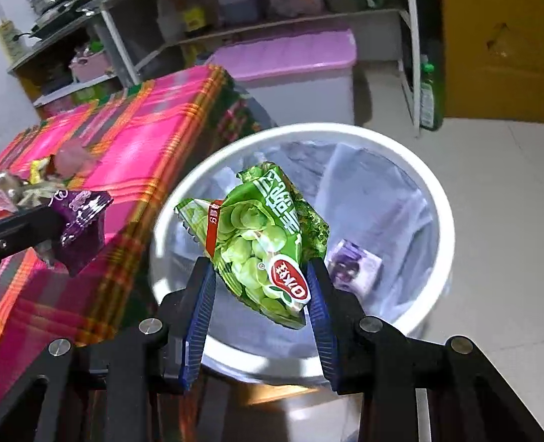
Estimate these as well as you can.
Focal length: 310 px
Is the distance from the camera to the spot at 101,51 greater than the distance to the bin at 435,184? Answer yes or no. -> Yes.
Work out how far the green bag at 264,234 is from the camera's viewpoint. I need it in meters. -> 0.114 meters.
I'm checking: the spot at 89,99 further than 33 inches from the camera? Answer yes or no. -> Yes.
